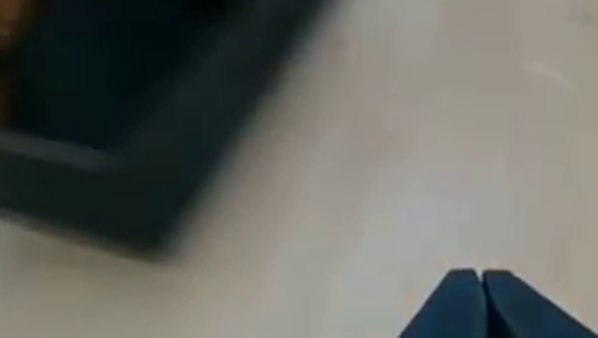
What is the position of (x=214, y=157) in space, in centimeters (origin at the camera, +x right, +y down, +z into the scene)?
(-2.3, -0.3, 21.4)

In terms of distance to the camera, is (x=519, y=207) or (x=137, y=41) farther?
(x=137, y=41)

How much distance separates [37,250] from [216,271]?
48mm

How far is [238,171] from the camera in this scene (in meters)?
0.214

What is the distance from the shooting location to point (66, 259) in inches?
7.85

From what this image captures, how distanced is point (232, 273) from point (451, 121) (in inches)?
3.15

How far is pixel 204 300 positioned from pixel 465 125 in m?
0.091

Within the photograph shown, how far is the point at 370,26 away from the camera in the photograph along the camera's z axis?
254 millimetres

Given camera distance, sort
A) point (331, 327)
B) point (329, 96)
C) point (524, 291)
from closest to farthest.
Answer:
point (524, 291), point (331, 327), point (329, 96)

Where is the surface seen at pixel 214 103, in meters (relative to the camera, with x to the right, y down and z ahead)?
(-0.023, -0.019, 0.213)

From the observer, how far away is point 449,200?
0.651 ft

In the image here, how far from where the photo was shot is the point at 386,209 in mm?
199

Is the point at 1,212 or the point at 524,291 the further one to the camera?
the point at 1,212

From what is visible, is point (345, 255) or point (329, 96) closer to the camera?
point (345, 255)

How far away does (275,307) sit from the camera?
0.598 feet

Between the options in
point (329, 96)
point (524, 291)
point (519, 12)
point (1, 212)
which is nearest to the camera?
point (524, 291)

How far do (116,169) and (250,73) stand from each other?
0.059 m

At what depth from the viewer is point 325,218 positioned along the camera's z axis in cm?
19.9

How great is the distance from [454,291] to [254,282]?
0.323 ft

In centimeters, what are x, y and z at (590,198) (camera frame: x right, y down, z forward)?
(8.0, 0.8, 19.3)

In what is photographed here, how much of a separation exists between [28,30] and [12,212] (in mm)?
56

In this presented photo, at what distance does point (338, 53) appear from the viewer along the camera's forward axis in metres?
0.245

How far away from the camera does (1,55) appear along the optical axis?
0.716 ft
